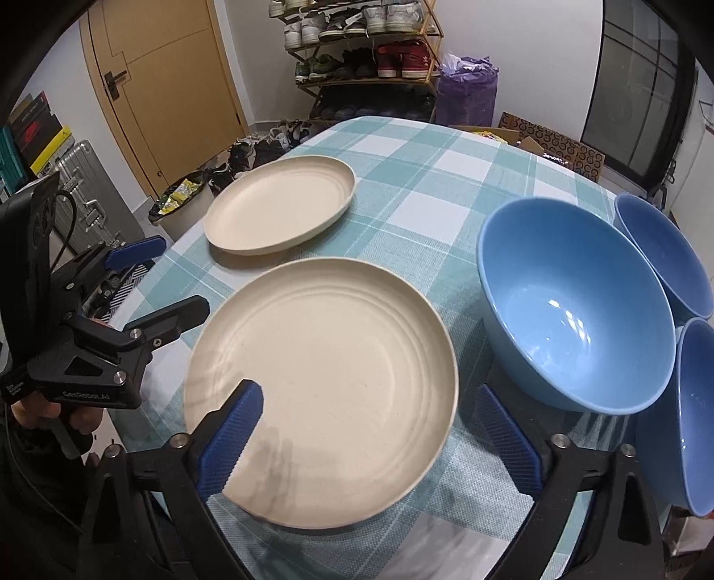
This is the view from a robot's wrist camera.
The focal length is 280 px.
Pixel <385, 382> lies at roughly 18.6 centimeters from the camera.
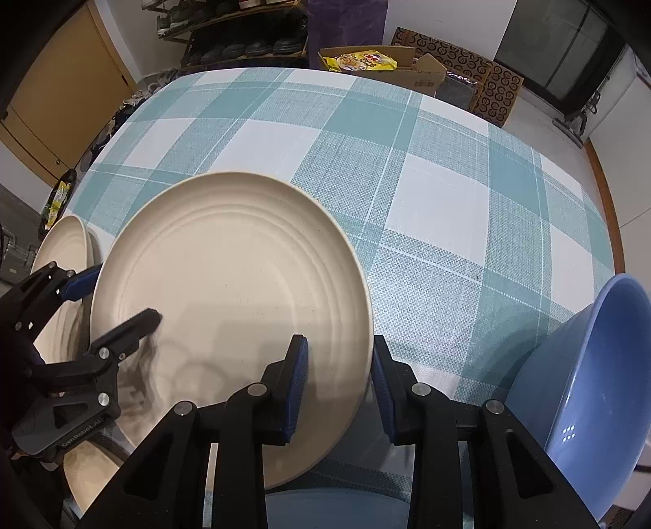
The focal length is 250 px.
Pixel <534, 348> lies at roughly 13.8 centimeters from the camera.
